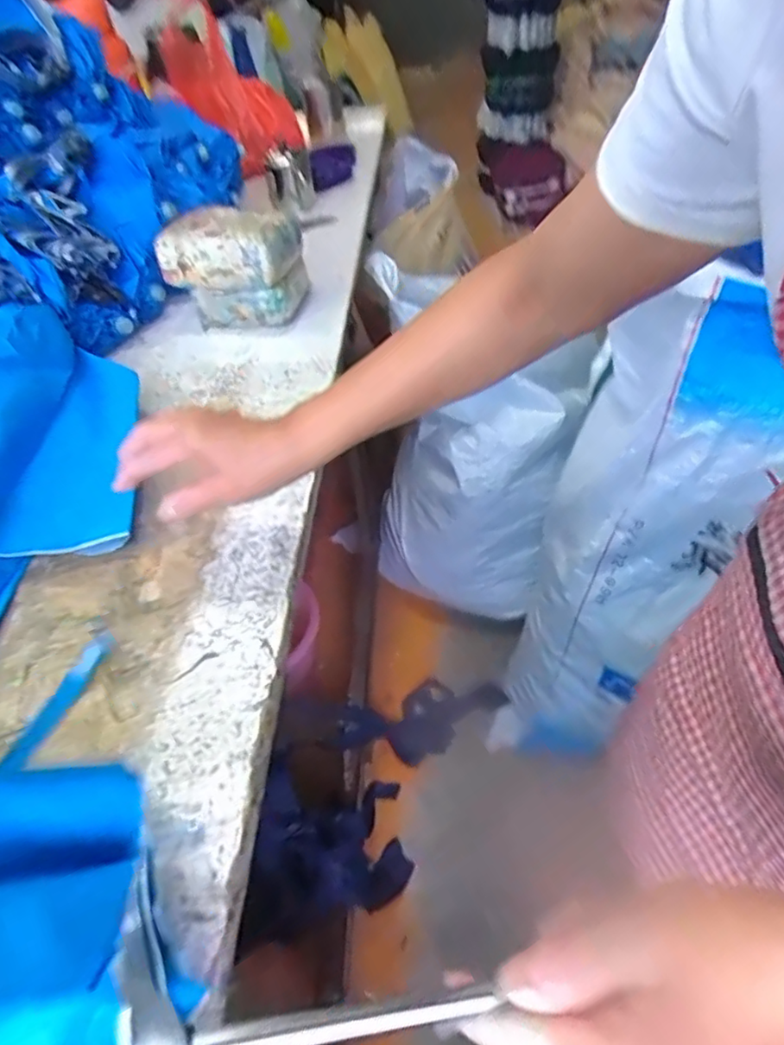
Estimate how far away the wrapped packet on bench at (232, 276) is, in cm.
76.7
